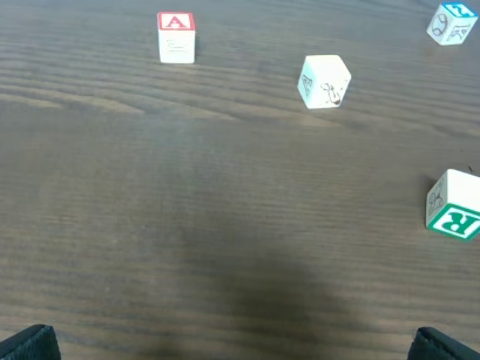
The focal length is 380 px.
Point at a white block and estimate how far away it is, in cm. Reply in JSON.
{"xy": [324, 82], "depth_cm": 29.7}
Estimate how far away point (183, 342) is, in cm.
19.6
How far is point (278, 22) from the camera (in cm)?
39.2
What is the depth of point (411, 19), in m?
0.429
